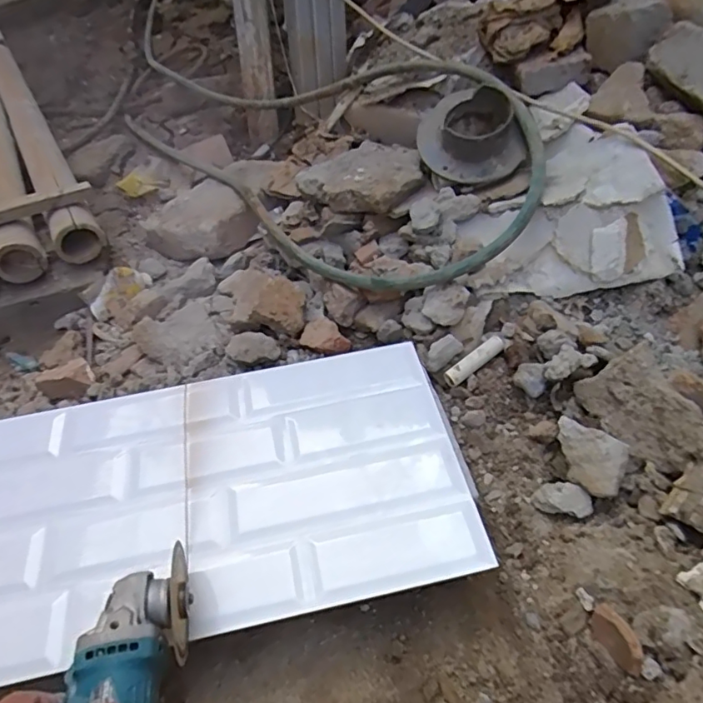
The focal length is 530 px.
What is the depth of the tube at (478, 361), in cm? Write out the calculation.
Endpoints: (446, 382), (503, 339)
Actual size ≈ 9.4 cm
Size in the image = √((503 - 446)² + (382 - 339)²) = 71 px
Depth = focal length × actual size / size in the image = 530 × 9.4 / 71 = 70.2 cm
